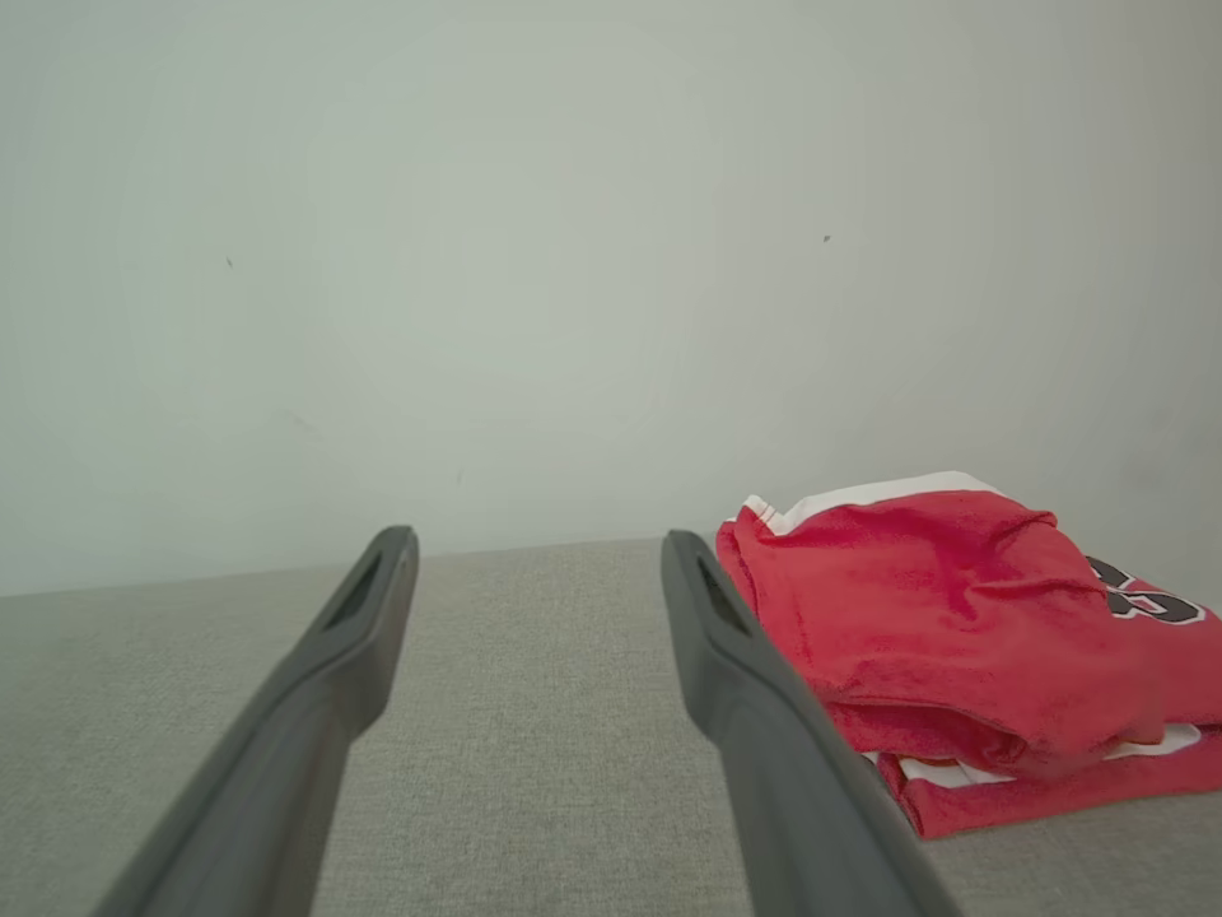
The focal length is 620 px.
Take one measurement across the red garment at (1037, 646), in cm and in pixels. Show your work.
Actual size ≈ 13.2 cm
Endpoints: (1012, 500), (1065, 810)
Size in the image = sqrt((1065 - 1012)^2 + (810 - 500)^2) = 314 px
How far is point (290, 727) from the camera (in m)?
0.07
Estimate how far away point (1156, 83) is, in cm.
50.1
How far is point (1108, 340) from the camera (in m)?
0.58
